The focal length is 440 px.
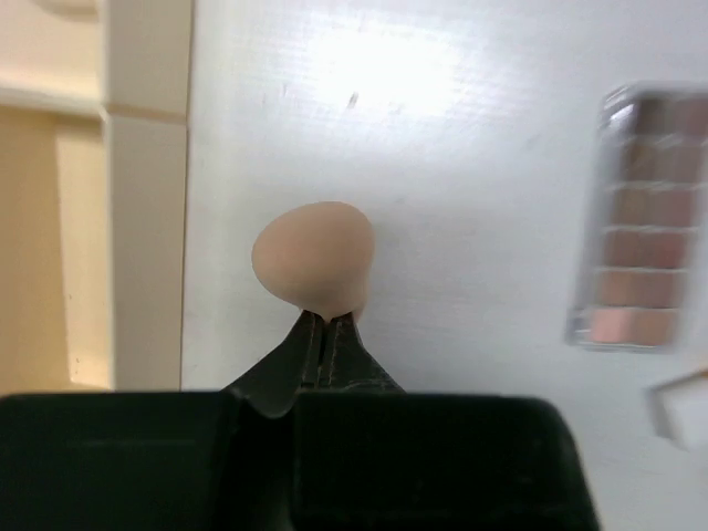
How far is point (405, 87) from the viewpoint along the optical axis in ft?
0.675

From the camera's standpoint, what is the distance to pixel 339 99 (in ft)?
0.687

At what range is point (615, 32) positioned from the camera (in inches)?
7.60

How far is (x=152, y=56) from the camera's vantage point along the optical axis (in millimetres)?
173

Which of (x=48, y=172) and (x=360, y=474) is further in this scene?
(x=48, y=172)

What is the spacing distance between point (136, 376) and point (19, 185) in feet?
0.358

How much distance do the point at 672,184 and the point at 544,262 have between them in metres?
0.068

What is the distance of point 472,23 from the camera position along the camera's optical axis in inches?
7.73

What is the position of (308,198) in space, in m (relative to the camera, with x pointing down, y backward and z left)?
(-0.037, -0.223, 0.019)

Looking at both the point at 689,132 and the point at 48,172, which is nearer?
the point at 689,132

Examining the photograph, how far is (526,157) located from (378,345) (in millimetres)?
123

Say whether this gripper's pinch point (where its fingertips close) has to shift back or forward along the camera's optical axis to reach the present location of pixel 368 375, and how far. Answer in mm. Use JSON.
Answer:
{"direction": "back", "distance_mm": 61}

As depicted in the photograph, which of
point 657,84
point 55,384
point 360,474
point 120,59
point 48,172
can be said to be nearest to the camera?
point 360,474

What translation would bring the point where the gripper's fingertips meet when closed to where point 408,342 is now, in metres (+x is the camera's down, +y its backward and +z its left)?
(0.023, -0.091, -0.040)

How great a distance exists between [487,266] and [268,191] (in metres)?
0.120

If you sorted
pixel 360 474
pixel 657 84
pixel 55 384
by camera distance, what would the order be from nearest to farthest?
pixel 360 474, pixel 657 84, pixel 55 384

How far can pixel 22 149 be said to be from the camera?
20.6 cm

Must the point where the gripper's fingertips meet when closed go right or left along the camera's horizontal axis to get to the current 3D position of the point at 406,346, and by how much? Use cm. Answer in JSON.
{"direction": "right", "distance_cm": 3.9}

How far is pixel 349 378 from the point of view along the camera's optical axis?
8.6cm

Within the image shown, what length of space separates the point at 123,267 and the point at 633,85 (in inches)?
9.41

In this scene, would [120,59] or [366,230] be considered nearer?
[120,59]

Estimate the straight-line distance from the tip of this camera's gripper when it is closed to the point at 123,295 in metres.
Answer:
0.092

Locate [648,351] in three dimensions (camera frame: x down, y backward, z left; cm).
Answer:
(4.4, -23.0, -16.3)

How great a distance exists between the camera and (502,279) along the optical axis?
0.745 ft

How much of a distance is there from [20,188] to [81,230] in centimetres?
3.4

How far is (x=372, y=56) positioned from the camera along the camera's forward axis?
0.203 meters

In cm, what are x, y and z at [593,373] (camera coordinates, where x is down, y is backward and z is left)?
(5.7, -23.7, -13.7)
